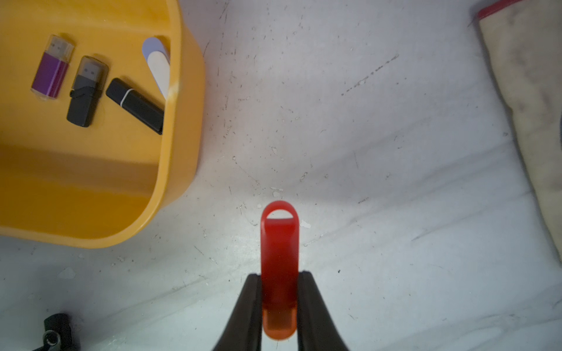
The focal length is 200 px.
### how far away is the spot at pixel 124,118 from the camera in this shot
[centimeters] Leave out the unit.
17.5

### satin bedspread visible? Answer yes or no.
no

### how about the red flash drive, is it farther than 6 cm from the camera
Answer yes or no.
yes

